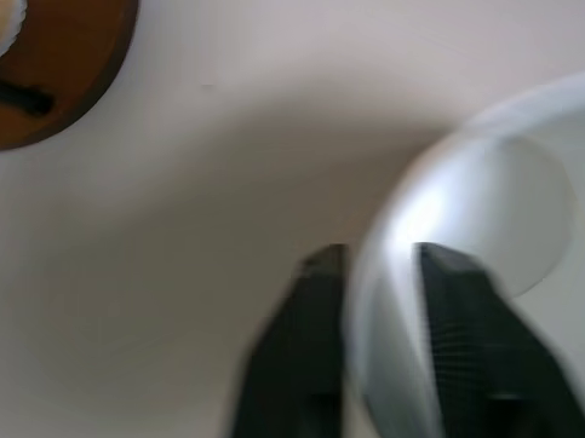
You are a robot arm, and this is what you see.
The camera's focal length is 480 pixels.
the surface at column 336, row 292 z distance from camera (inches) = 3.0
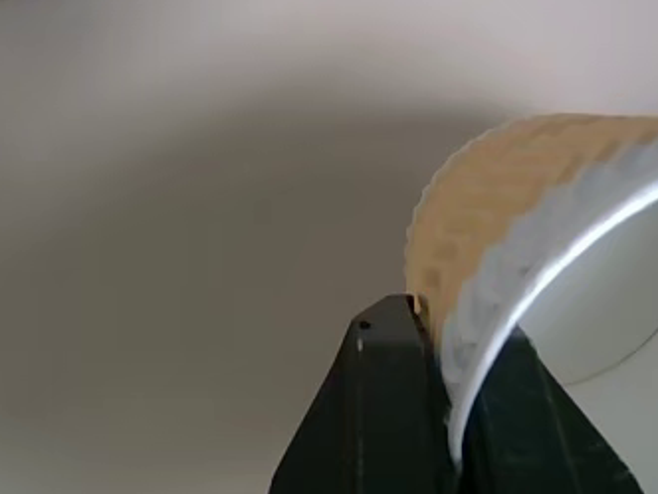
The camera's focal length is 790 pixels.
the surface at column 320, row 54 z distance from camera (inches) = 7.2
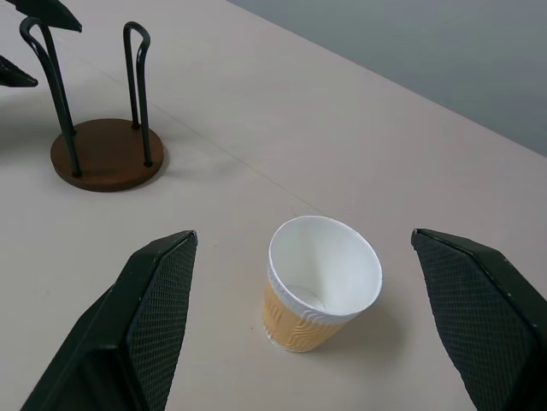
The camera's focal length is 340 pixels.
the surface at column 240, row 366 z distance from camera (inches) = 9.4
